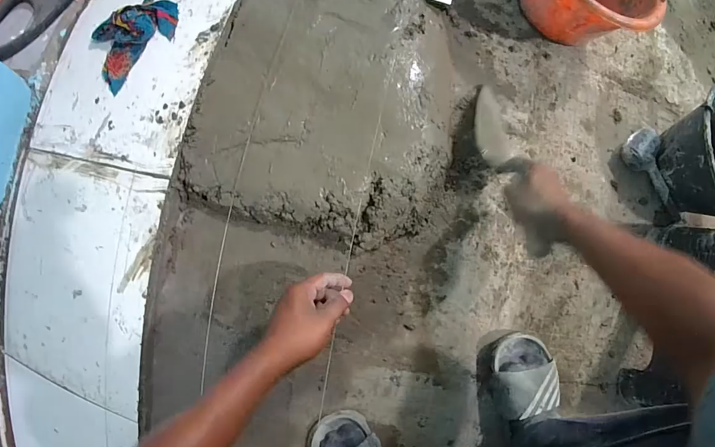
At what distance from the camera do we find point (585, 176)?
0.601 m

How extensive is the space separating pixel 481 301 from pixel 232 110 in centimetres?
48.8

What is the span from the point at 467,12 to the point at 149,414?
2.930 ft

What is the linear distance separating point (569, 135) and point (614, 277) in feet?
1.189

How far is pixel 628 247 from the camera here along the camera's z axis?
0.322 m

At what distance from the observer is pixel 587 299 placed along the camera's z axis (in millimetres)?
591

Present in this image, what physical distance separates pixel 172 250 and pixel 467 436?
574 mm

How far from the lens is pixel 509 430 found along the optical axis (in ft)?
1.805

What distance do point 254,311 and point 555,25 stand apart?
27.80 inches

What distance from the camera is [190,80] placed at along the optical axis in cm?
54.0

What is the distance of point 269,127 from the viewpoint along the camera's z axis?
0.550m

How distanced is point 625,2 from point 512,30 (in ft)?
0.811

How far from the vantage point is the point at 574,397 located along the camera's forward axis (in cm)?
57.9

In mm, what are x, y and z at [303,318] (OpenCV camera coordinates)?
(-59, 101, 407)

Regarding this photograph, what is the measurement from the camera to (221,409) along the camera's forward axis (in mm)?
329

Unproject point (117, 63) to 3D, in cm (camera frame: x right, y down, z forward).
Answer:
(-41.6, -27.0, 52.8)

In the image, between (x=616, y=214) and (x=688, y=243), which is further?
(x=616, y=214)

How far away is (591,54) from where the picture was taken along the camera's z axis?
0.624m

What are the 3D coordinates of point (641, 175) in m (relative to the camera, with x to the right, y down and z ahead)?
(0.566, -0.103, 0.624)

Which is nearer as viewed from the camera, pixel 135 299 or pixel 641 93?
pixel 135 299
